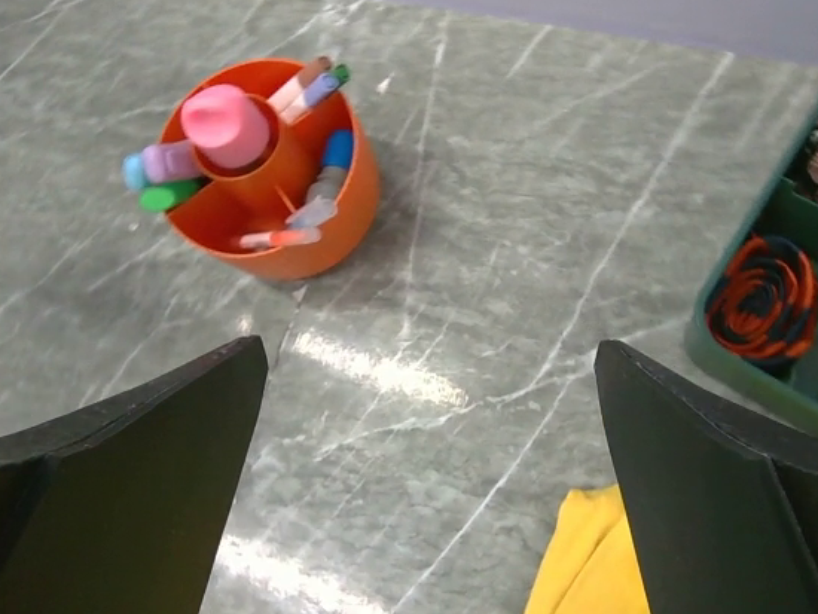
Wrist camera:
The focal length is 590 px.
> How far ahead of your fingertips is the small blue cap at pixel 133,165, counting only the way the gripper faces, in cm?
21.2
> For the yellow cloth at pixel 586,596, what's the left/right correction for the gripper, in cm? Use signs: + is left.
-9.1
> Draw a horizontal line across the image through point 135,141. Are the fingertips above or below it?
below
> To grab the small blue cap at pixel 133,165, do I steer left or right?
left
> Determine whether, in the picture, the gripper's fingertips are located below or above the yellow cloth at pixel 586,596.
above
